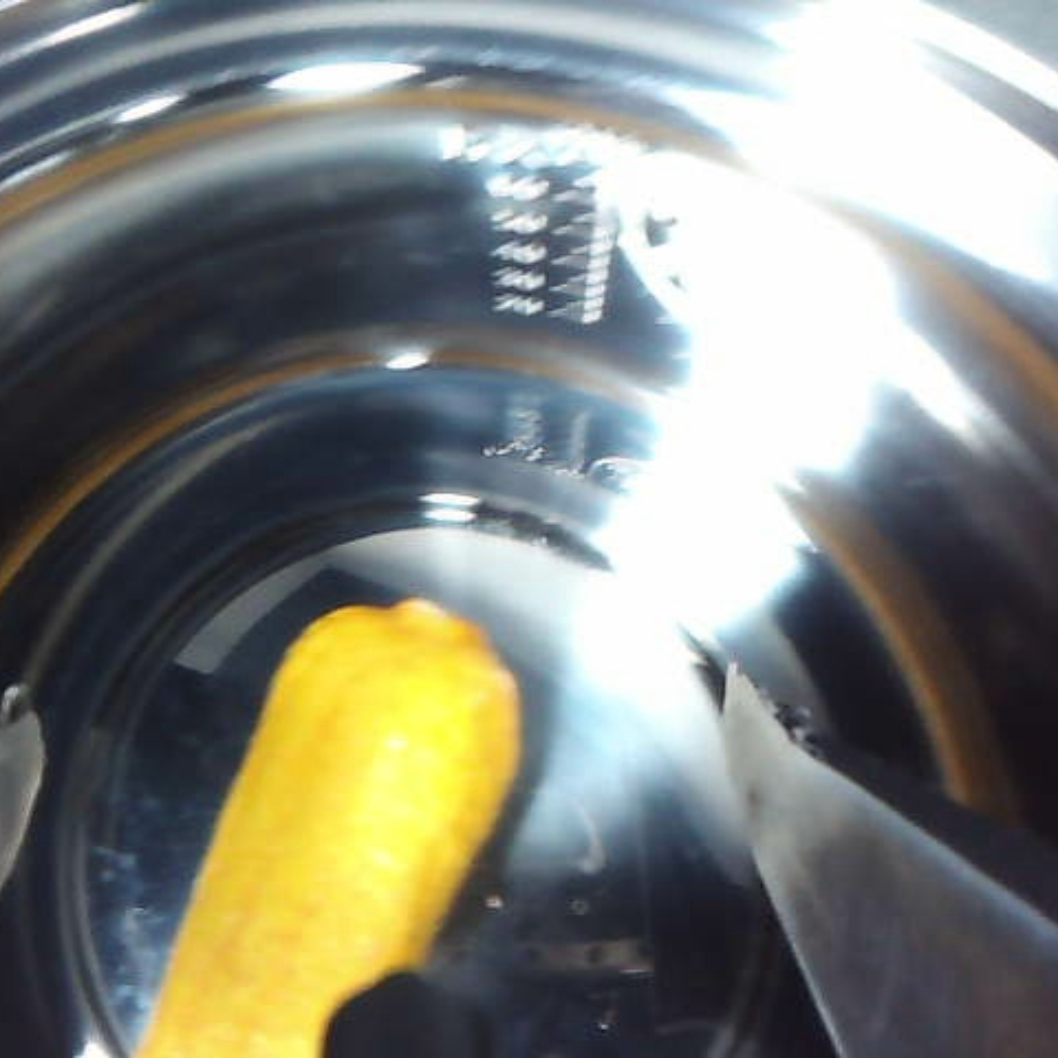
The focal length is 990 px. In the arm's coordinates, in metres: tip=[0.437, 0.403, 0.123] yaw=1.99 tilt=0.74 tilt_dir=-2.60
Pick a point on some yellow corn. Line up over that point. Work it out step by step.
Yellow corn: pixel (353, 818)
Where the gripper would land: (396, 729)
Offset right in the image ≈ -0.006 m
Offset up in the image ≈ -0.011 m
Image right, in the arm's axes = (cos(yaw), sin(yaw)) = (cos(1.99), sin(1.99)) = (-0.407, 0.913)
Image up, in the arm's axes = (-sin(yaw), cos(yaw)) = (-0.913, -0.407)
Move = offset right * image right + offset up * image up = -0.006 * (-0.407, 0.913) + (-0.011) * (-0.913, -0.407) = (0.012, -0.001) m
Target = tip + move = (0.437, 0.403) + (0.012, -0.001) = (0.449, 0.402) m
Length of the move = sqrt(0.012^2 + (-0.001)^2) = 0.012 m
Already lined up (within 0.02 m)? 0.012 < 0.02, so yes
